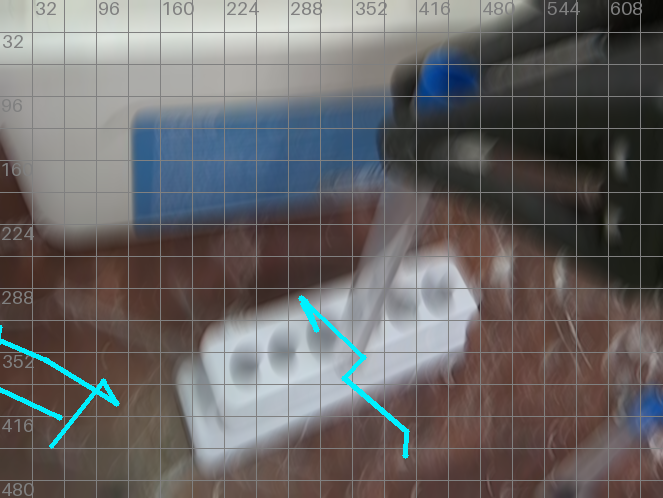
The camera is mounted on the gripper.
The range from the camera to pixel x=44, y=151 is 272 millimetres.
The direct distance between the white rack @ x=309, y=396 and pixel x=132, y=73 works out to 175 millimetres.
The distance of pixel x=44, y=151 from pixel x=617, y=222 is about 223 millimetres.
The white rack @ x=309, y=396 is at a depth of 340 millimetres.
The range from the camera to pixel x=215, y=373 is 300 millimetres.
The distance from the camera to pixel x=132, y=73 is 237 millimetres.
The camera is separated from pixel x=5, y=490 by 308 millimetres.
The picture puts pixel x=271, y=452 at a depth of 342 millimetres.
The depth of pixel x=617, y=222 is 160 millimetres.
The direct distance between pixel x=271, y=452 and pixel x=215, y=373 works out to 63 millimetres.
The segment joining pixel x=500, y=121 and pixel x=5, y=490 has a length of 270 millimetres.
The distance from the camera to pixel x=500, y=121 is 157 millimetres.
